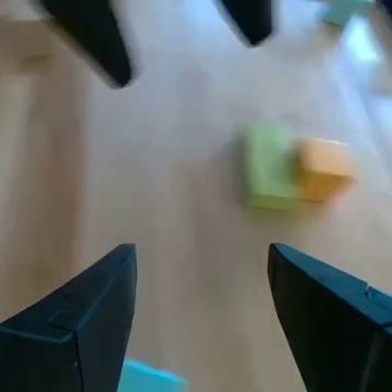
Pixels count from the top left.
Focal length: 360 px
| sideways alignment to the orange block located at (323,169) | 3 inches right |
